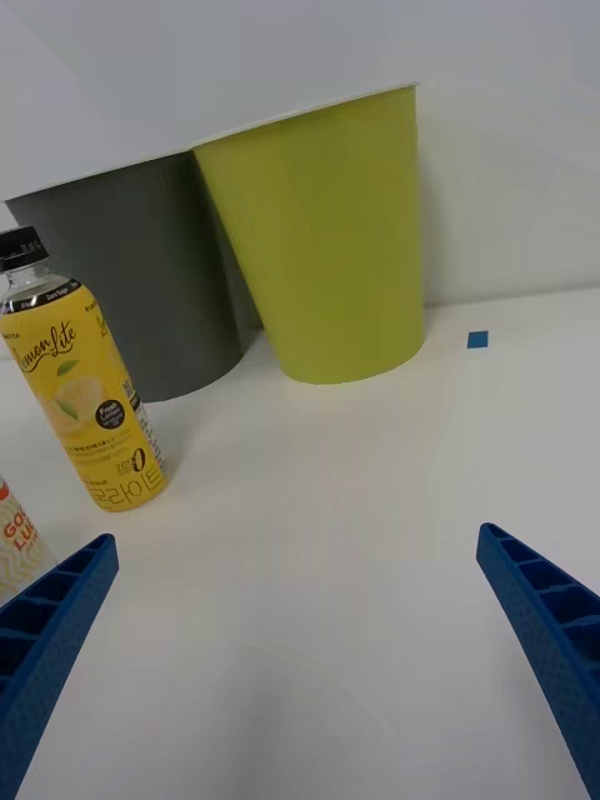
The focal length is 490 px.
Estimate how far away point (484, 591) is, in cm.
24.3
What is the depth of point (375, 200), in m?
0.389
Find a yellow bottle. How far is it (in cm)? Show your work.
Pixel: (59, 340)
Opposite edges: (31, 389), (115, 345)
Apparent size = √((115 − 31)² + (389 − 345)²) = 95 px
True size ≈ 6.2 cm
Depth = focal length × true size / apparent size = 490 × 6.2 / 95 = 32.0 cm
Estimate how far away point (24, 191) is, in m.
0.658
